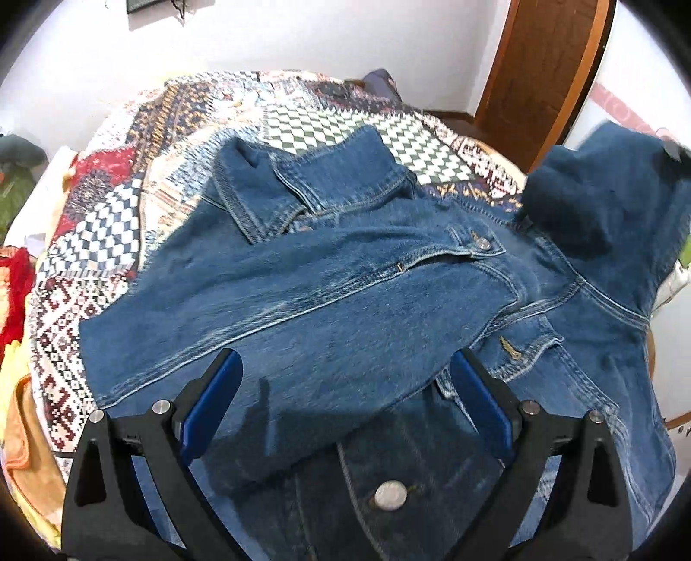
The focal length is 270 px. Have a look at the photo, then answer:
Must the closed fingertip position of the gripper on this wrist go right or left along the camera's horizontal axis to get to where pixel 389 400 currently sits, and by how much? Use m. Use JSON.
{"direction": "right", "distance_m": 0.027}

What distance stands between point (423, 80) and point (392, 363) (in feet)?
6.43

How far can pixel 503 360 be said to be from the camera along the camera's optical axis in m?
0.16

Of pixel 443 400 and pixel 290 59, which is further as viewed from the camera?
pixel 290 59

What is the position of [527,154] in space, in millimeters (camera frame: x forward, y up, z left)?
(1396, 871, -1272)

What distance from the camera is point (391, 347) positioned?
0.17m

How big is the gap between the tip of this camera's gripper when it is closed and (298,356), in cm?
5.1

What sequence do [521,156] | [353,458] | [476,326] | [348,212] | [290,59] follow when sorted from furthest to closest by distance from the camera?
[521,156], [290,59], [348,212], [476,326], [353,458]

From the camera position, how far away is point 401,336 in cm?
17.9

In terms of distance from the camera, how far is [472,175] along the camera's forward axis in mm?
316

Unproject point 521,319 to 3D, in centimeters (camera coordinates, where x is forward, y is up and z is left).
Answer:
(18.9, -3.5, -15.0)

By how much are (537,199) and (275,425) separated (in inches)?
12.22

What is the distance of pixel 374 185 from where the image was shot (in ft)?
0.80

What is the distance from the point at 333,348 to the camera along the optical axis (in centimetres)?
17.1

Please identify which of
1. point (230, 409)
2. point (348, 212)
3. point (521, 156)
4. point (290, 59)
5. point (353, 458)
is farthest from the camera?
point (521, 156)

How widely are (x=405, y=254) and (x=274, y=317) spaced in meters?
0.12

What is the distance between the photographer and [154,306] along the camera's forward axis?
0.18 metres

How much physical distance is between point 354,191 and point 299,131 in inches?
5.41

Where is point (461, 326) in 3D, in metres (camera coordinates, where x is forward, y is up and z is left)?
(0.179, -0.035, -0.084)

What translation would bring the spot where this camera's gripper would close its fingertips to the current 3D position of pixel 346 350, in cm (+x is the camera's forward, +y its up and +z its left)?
(4.0, -1.3, -0.1)

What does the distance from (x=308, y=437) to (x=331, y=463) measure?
0.069ft

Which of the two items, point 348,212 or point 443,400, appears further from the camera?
point 348,212

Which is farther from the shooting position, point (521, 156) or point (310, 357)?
point (521, 156)

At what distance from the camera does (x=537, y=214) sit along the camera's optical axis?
22.7cm

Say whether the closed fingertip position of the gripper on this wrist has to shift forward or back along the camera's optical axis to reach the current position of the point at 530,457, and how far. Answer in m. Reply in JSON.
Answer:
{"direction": "back", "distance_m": 0.086}

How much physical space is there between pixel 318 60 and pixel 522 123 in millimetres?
1419

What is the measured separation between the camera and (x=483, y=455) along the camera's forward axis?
114 mm
